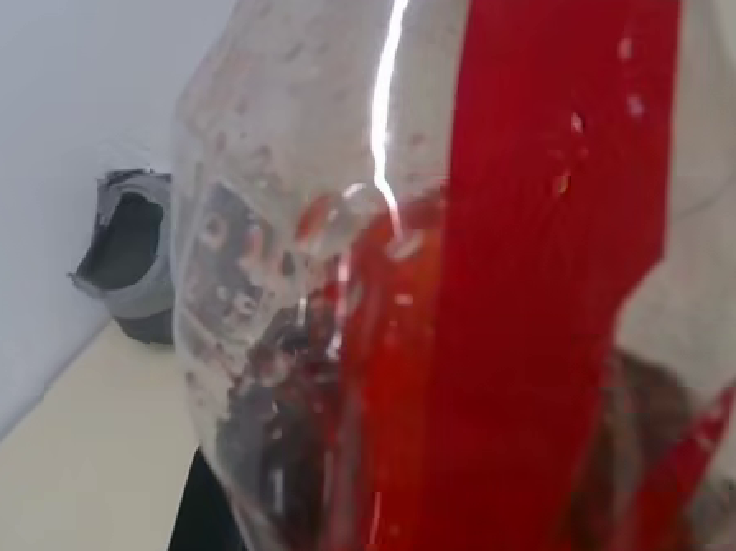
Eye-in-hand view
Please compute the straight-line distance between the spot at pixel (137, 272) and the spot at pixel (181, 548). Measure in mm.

399 millimetres

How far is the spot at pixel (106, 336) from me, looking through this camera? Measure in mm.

530 millimetres

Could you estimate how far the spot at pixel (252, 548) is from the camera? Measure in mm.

64 millimetres

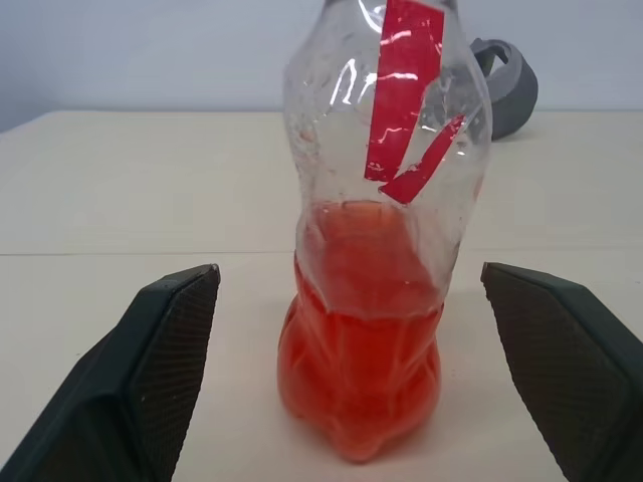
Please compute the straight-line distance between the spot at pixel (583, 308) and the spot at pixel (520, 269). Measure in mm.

22 millimetres

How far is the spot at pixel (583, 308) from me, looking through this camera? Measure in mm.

69 millimetres

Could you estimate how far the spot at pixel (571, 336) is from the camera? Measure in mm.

68 millimetres

